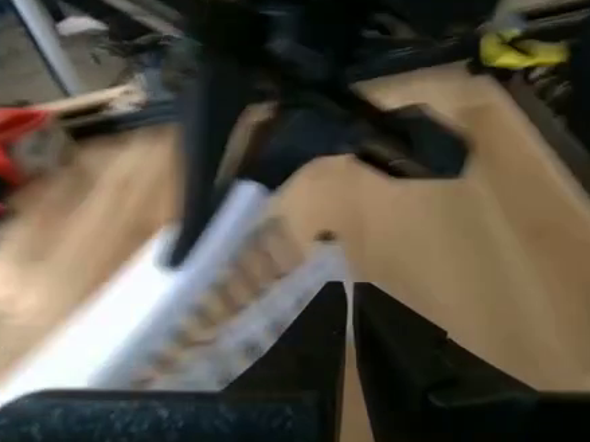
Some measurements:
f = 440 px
Tell me how far it is between the spot at pixel (403,234) and the spot at pixel (379,22). In millimetres, please. Use a full sentence.
A string stretched from the spot at pixel (403,234) to the spot at pixel (379,22) would measure 179 mm.
What's the camera's distance to the spot at pixel (562,152) in millimetres? Use a full sentence.
In this image, the depth of the spot at pixel (562,152) is roughly 325 mm.
how far past the spot at pixel (403,234) is the spot at pixel (516,108), depth-wise
In millimetres, please. Use a full sentence.
Behind the spot at pixel (403,234), at a greater camera distance, sits the spot at pixel (516,108), by 92 mm.
how much deeper in the frame is the spot at pixel (14,359) than the spot at pixel (379,22)
In millimetres, please. Use a full sentence.
The extra depth of the spot at pixel (14,359) over the spot at pixel (379,22) is 149 mm.
How far back from the lens is the spot at pixel (262,151) in millimetres? Tell me briefly.
The spot at pixel (262,151) sits 165 mm from the camera.
